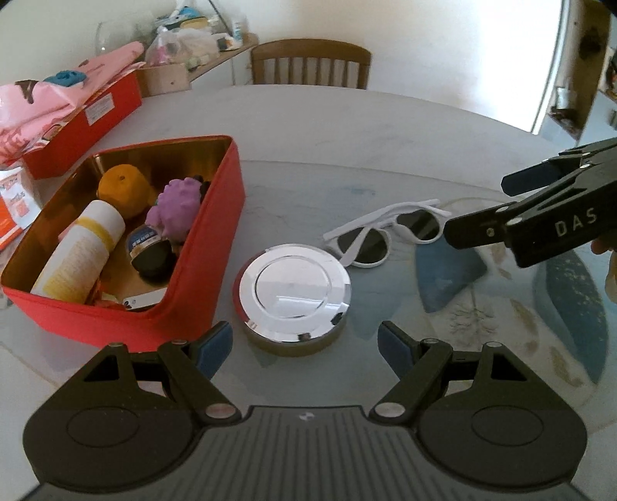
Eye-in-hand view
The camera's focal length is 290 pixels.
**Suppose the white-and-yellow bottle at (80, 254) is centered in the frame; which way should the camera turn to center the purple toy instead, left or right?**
right

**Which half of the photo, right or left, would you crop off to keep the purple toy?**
right

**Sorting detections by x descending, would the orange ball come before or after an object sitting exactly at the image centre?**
after

